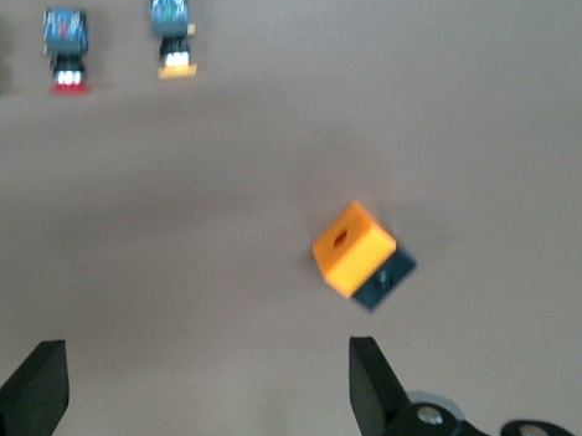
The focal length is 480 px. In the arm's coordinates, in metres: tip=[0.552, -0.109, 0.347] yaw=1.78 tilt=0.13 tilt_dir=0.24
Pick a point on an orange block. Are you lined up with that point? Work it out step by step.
Orange block: pixel (354, 245)
Spot straight below the gripper: (224, 146)
Offset right in the picture: about 0.125 m
Offset up in the picture: about -0.088 m
Picture right, in the arm's axes = (cos(yaw), sin(yaw)) = (cos(1.78), sin(1.78)) = (-0.208, 0.978)
Picture up, in the arm's axes = (-sin(yaw), cos(yaw)) = (-0.978, -0.208)
Move = offset right * picture right + offset up * picture up = 0.125 * (-0.208, 0.978) + (-0.088) * (-0.978, -0.208) = (0.060, 0.141) m
New position = tip + move = (0.552, -0.109) + (0.060, 0.141) = (0.612, 0.032) m
Distance to move = sqrt(0.060^2 + 0.141^2) = 0.153 m
Lined up (within 0.02 m)? 0.153 >= 0.02, so no
